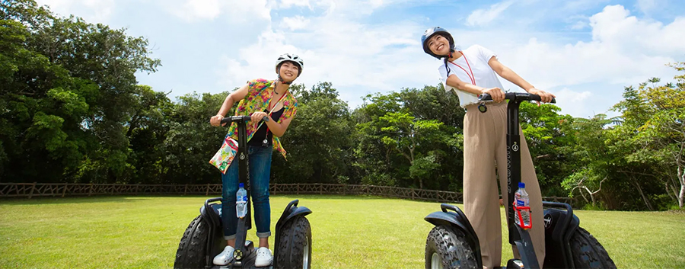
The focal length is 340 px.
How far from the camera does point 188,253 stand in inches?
99.2

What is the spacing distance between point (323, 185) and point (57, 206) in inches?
731

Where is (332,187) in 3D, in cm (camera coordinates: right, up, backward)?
(-81, -446, -2866)

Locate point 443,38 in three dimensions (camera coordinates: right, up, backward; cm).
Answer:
(80, 76, -267)

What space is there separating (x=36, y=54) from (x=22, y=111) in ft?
10.6

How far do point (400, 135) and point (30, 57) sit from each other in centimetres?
2403

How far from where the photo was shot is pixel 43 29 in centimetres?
1930

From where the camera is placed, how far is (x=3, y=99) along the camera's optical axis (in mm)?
15617

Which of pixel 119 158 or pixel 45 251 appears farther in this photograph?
pixel 119 158

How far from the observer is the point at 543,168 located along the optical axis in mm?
26938

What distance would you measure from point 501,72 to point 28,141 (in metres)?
24.8

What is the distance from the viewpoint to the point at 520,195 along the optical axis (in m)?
2.08

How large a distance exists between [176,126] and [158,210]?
17.1 meters

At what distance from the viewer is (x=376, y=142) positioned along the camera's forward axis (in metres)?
30.8

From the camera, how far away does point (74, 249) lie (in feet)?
14.3

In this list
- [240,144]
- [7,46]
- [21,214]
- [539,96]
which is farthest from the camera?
[7,46]

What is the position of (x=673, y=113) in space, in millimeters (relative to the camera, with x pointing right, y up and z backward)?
(14207, 881, -14461)

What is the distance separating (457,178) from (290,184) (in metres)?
14.1

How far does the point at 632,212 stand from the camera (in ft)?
46.1

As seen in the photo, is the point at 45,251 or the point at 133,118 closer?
the point at 45,251

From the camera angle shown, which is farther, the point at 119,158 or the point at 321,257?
the point at 119,158

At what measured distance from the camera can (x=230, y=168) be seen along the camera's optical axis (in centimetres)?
278

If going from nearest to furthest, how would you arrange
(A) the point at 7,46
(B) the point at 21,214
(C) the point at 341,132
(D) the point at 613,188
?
(B) the point at 21,214, (A) the point at 7,46, (D) the point at 613,188, (C) the point at 341,132
